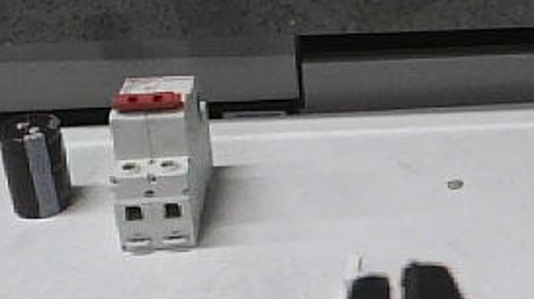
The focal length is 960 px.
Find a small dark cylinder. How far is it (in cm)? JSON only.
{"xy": [34, 155], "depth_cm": 47.5}
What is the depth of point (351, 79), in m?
0.59
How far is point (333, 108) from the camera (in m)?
0.59
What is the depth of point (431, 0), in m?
0.56
